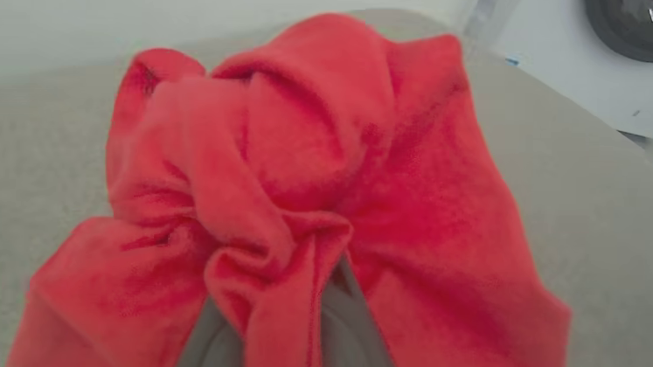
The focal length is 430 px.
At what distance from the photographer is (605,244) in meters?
0.31

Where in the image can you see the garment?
(422, 185)

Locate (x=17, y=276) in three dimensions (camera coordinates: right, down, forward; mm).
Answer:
(-138, 41, 180)

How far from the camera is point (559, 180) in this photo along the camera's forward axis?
0.34 meters

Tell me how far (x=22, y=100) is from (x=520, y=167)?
358 mm

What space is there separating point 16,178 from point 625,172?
1.512 ft

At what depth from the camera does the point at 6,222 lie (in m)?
0.20

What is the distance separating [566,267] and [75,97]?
0.34 meters

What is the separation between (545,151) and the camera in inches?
14.47

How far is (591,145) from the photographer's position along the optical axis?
39.9 centimetres

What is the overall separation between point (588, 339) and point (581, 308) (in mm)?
20

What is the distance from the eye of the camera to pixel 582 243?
0.30m

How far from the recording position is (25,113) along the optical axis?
0.830ft

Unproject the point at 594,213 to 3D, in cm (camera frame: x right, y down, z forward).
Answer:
(20.5, 2.3, 33.0)

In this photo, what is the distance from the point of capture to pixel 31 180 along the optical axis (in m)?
0.22
